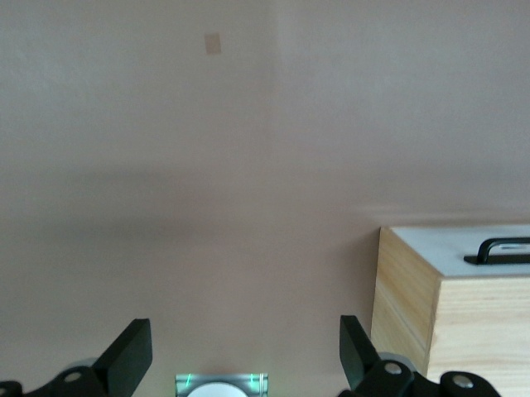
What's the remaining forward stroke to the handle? Roughly 298 mm.
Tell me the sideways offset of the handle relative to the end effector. Right 334 mm.
